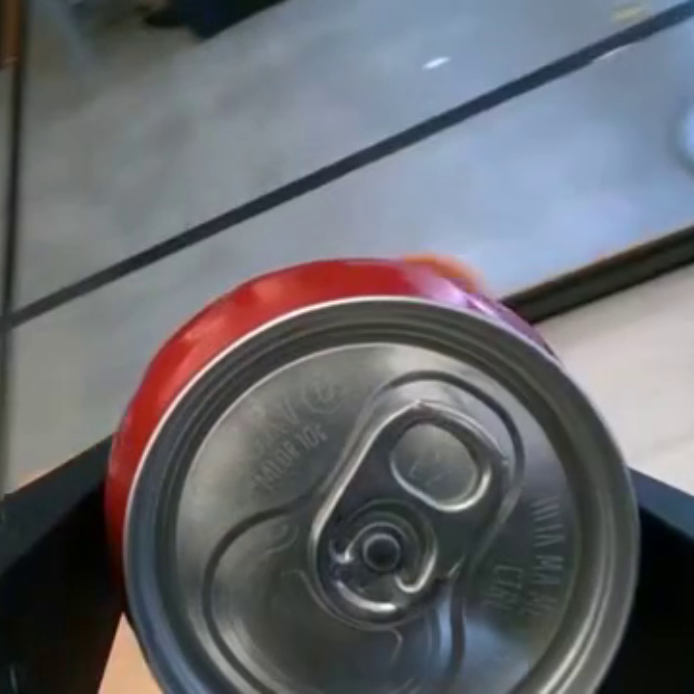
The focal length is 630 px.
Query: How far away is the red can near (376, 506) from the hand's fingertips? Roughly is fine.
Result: about 4 cm
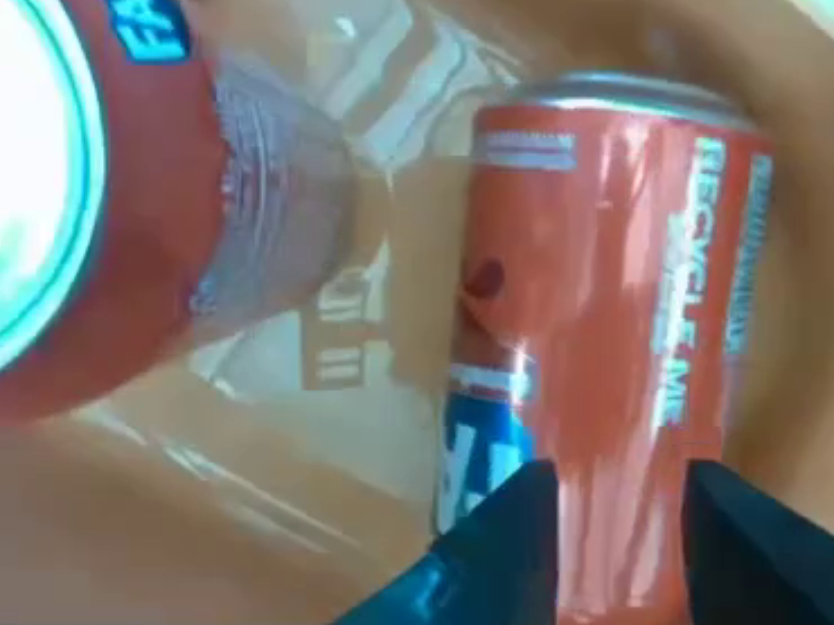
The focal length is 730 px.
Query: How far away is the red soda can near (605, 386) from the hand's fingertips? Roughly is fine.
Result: about 3 cm
